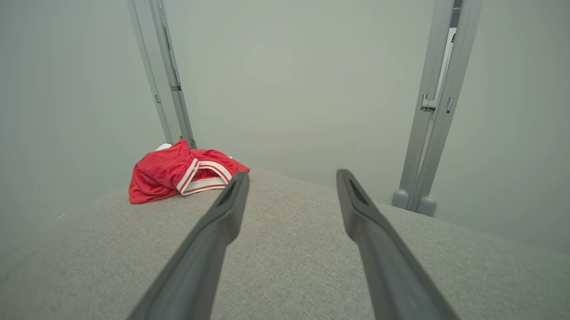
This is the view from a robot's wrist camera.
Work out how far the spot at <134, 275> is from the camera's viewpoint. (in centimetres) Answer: The depth is 25.0 centimetres.
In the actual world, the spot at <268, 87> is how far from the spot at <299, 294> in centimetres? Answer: roughly 64.8 centimetres
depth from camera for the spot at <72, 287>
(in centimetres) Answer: Roughly 24.1 centimetres from the viewpoint.
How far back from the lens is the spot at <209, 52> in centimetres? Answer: Roughly 83.7 centimetres.
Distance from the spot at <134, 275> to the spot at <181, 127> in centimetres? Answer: Straight line: 97.2 centimetres.
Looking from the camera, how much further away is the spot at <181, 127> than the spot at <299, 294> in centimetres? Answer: 88.9 centimetres farther.
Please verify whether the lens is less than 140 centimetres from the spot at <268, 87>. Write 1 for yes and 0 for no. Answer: 1
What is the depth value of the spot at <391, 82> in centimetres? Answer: 53.0 centimetres.
